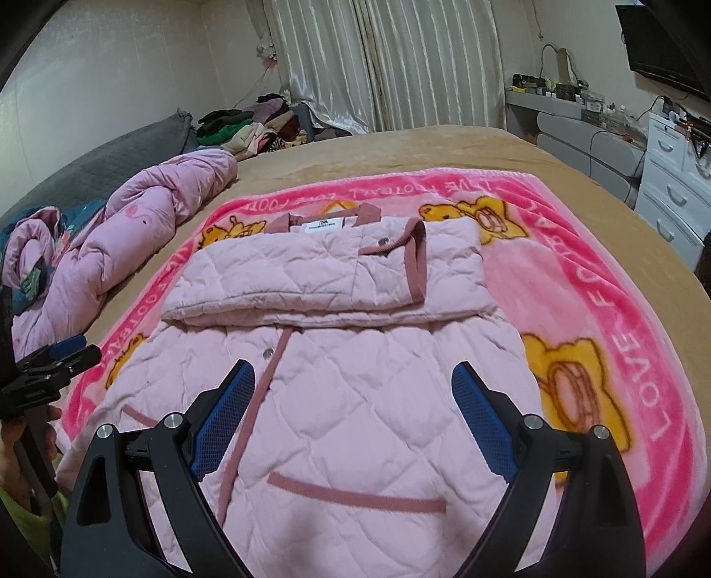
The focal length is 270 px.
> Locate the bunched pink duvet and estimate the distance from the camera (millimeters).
[133, 231], 655 millimetres
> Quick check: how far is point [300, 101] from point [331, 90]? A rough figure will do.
Somewhere around 331 millimetres.
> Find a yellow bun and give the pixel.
I can't spot any yellow bun.
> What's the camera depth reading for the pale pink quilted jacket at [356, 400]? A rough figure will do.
Somewhere near 232 millimetres.
